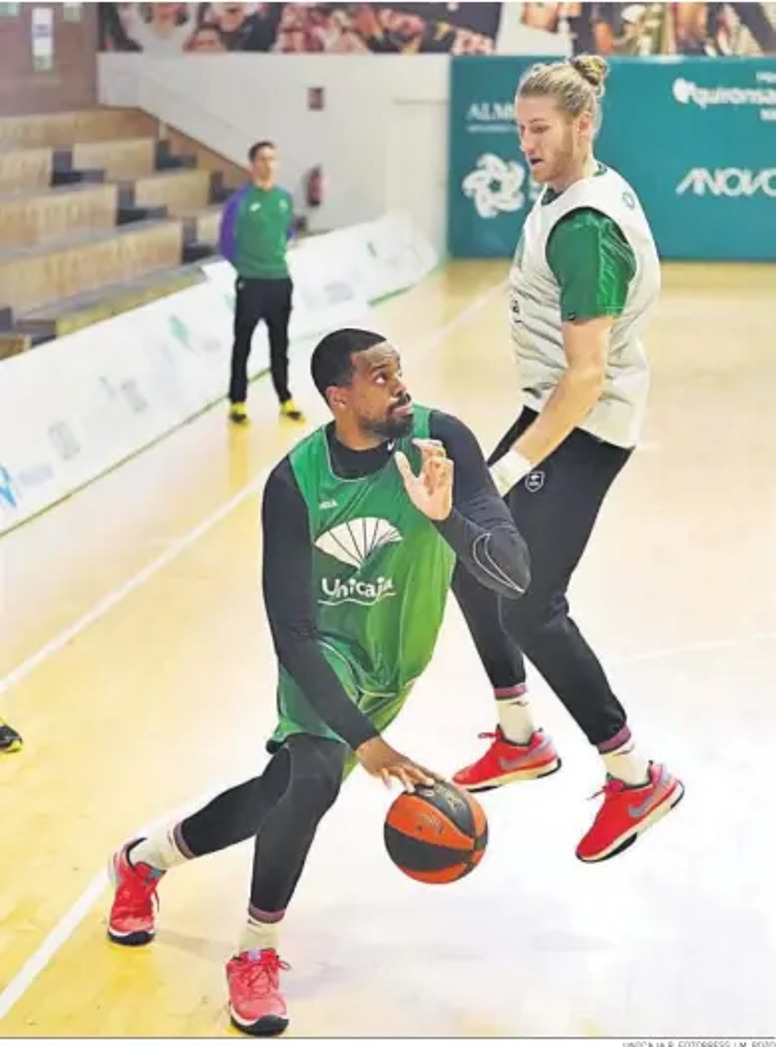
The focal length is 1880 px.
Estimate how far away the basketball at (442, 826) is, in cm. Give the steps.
Opposite edges: (383, 832), (488, 832)
Actual span ≈ 25.0 cm
Span in the image = 488 − 383 = 105 px
Distance = focal length × actual span / span in the image = 1880 × 25.0 / 105 = 447.6 cm
